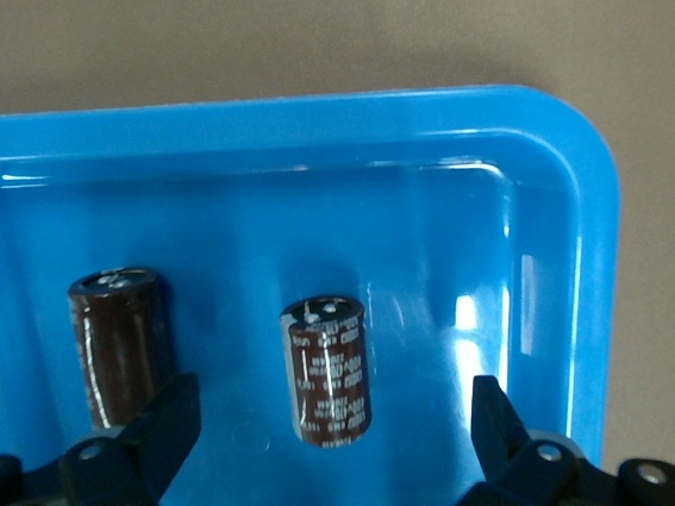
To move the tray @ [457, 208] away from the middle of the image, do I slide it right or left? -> right
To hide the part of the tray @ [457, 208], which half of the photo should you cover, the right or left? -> right
